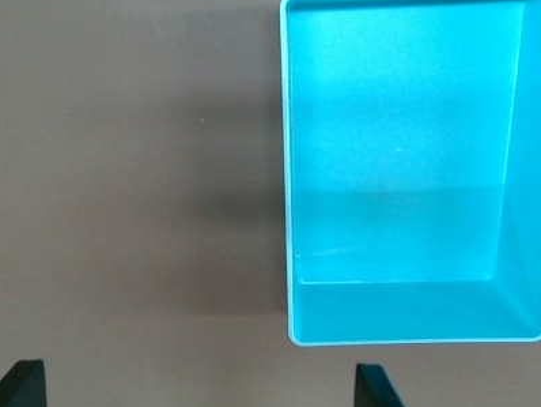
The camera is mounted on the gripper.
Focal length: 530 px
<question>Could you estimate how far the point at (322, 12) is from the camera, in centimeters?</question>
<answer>It's 49.9 cm away.</answer>
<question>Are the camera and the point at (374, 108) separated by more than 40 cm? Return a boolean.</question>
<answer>true</answer>
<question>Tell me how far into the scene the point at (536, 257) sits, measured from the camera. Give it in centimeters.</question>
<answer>Roughly 50.7 cm.</answer>
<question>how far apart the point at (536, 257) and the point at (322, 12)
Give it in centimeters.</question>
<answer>Looks like 30.6 cm.</answer>
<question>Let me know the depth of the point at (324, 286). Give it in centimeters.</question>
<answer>Approximately 59.4 cm.</answer>
